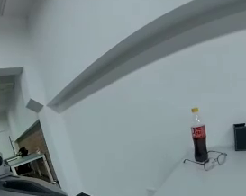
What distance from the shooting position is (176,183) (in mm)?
410

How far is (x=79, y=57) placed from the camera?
116.8cm

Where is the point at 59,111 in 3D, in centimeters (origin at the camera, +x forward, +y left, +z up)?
(180.8, 88.3, -16.1)

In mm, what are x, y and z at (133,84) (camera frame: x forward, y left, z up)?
(1038, -79, 96)

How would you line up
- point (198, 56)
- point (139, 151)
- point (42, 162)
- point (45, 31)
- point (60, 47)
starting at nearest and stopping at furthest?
1. point (198, 56)
2. point (139, 151)
3. point (60, 47)
4. point (45, 31)
5. point (42, 162)

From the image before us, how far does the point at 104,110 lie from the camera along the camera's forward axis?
1.239 metres

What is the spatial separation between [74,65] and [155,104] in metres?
0.787

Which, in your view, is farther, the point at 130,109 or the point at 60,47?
the point at 60,47

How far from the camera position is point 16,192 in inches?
3.07

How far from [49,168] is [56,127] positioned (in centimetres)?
155.3

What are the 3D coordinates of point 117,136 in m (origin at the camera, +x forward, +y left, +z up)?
(1.155, 0.043, -0.328)

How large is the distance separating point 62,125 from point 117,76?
1.159m

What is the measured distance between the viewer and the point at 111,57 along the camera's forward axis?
41.61 inches

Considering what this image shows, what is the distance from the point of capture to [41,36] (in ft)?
5.467

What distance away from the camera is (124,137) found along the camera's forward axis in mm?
1110

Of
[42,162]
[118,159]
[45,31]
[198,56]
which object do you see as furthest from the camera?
[42,162]

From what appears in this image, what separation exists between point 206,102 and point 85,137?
1235 millimetres

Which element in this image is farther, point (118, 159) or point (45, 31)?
point (45, 31)

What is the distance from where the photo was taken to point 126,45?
0.957 m

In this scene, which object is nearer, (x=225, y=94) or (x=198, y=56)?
(x=225, y=94)

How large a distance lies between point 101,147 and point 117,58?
2.794 ft

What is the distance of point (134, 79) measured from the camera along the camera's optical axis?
3.379 feet

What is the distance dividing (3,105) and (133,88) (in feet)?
19.651
